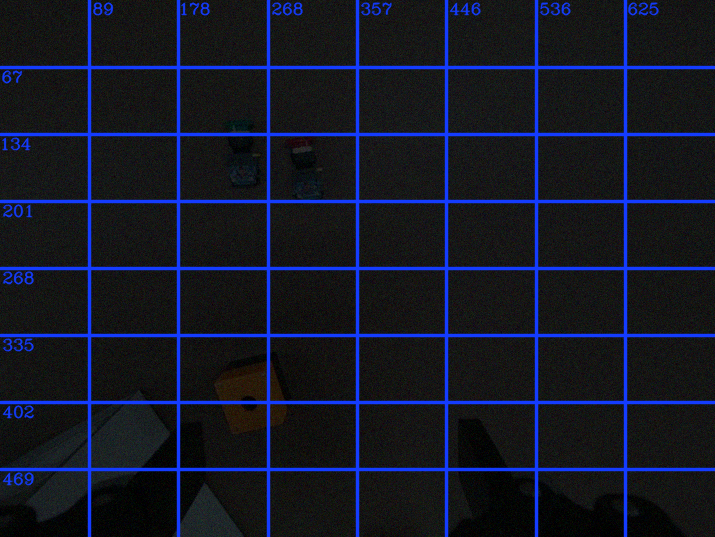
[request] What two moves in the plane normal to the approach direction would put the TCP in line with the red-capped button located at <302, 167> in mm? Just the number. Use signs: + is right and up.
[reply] (-57, 142)
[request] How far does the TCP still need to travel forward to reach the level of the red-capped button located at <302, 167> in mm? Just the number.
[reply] 392
